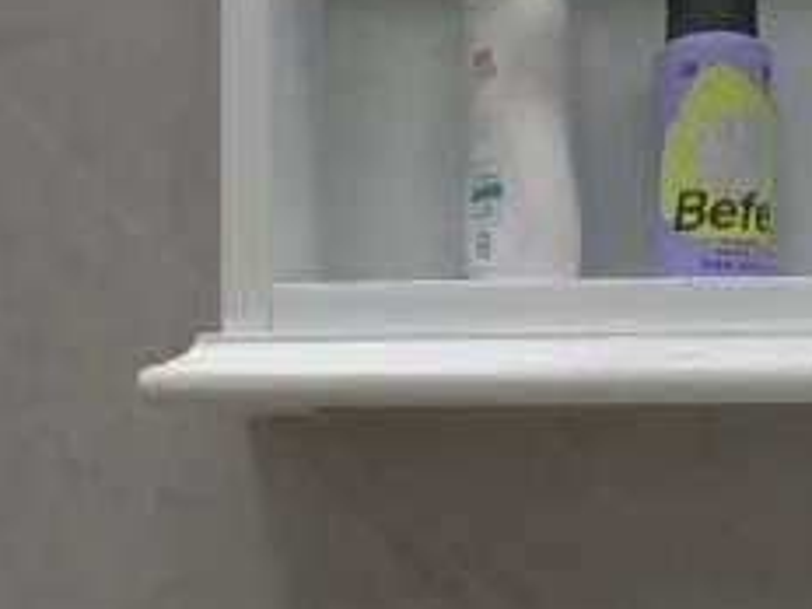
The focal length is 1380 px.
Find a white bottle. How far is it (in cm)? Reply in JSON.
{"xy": [523, 211], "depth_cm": 50.9}
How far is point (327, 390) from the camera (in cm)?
45.5
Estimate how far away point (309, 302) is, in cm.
47.6
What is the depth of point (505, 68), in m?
0.509
